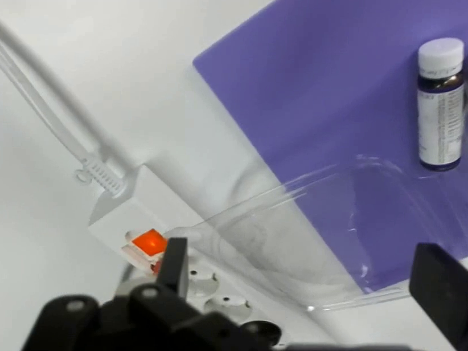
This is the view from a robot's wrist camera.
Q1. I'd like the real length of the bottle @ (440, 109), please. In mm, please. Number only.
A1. 86

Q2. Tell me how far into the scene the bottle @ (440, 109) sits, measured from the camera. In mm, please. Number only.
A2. 250

